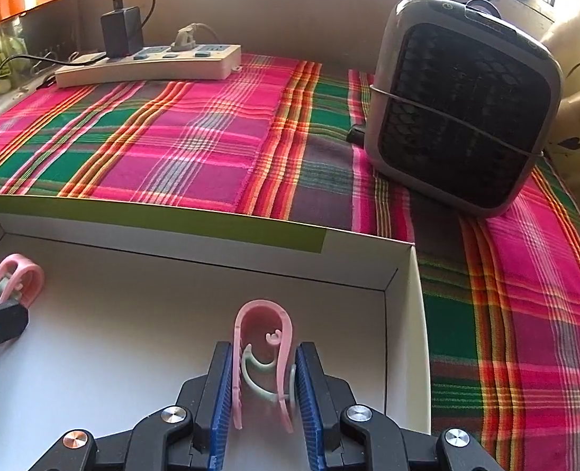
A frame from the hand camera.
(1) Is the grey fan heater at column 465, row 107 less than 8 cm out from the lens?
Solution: No
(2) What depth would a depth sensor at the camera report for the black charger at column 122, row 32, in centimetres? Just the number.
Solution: 30.5
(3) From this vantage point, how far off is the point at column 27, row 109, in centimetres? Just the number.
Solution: 29.5
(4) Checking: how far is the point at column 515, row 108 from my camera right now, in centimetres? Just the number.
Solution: 14.2
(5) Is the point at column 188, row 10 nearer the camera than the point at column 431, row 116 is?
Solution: No
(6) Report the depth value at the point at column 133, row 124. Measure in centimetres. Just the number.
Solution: 24.7
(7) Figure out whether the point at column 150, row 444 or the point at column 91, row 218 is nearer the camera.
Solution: point at column 150, row 444
